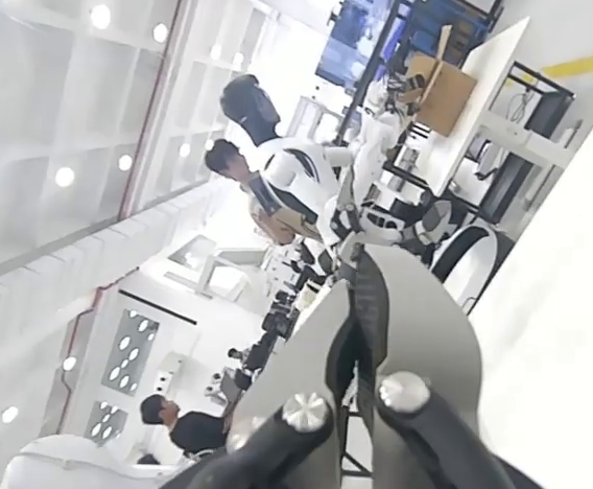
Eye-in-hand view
Which has more distance from the camera: point (588, 182) or point (50, 38)?
Answer: point (50, 38)
Okay, point (292, 460) versus point (277, 146): which one's closer to the camera?
Answer: point (292, 460)
Is point (101, 67) more in the foreground than point (173, 305)? Write 1 for yes and 0 for no.
Answer: 1
Distance of point (570, 364) from the lens?
Answer: 41 cm
